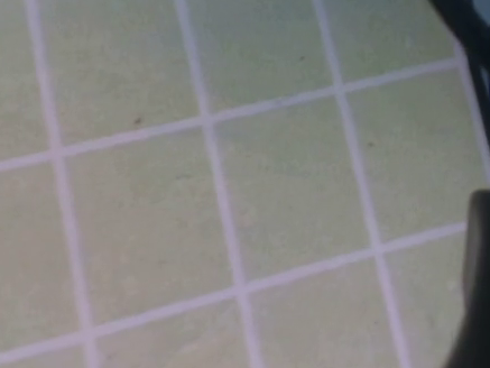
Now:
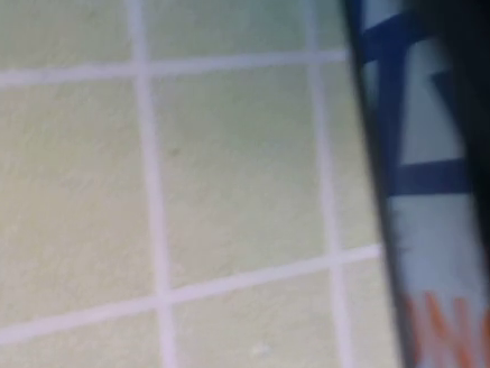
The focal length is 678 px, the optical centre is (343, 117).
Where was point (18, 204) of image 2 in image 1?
[274, 191]
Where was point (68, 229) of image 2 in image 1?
[308, 205]
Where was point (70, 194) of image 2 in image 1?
[305, 181]
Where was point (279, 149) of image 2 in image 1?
[446, 134]
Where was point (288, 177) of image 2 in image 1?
[455, 154]
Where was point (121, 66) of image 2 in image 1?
[326, 88]
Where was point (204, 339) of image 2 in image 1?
[410, 277]
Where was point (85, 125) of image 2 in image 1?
[309, 132]
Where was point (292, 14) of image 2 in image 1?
[441, 30]
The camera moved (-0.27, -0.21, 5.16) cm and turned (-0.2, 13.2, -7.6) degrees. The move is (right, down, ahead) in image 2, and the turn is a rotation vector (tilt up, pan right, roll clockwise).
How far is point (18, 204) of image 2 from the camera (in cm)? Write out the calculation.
Match in image 1: (274, 191)
Lens distortion: small
With the camera's turn undone = (274, 191) rotated by (0.2, -13.2, 7.6) degrees = (100, 171)
Shift in x = 100 - 18 = 82 px
Pixels from centre = 100 - 343 = -243 px
Depth = (focal length * move right - pixels from centre * move ahead) / shift = (678 * (-0.27) - (-243) * 5.16) / 82 = (-183.06 - (-1253.88)) / 82 = 1070.82 / 82 = 13.1 cm
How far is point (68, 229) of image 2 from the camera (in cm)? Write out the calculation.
Match in image 1: (308, 205)
Lens distortion: small
With the camera's turn undone = (308, 205) rotated by (0.2, -13.2, 7.6) degrees = (135, 190)
Shift in x = 135 - 68 = 67 px
Pixels from centre = 135 - 343 = -208 px
Depth = (focal length * move right - pixels from centre * move ahead) / shift = (678 * (-0.27) - (-208) * 5.16) / 67 = (-183.06 - (-1073.28)) / 67 = 890.22 / 67 = 13.3 cm
